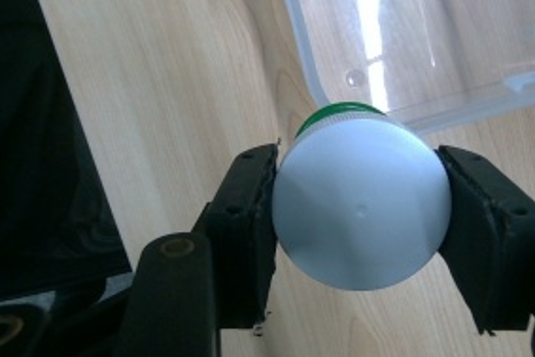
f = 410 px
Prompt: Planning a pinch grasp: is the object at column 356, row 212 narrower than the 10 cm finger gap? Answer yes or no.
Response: Yes

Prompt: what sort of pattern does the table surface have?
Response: it has a light wood grain pattern.

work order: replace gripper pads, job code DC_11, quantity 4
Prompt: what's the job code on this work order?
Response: DC_11

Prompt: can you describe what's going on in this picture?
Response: a black two-fingered gripper is holding something round with a silvery lid and a bit of green showing behind it. it's above a light wooden table with a clear plastic container near the top right. the left side of the view is mostly dark.

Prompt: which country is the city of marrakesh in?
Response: marrakesh is in morocco.

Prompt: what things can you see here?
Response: i can see a black gripper, a round object with a silvery lid and some green on it, a clear plastic container and a wooden table.

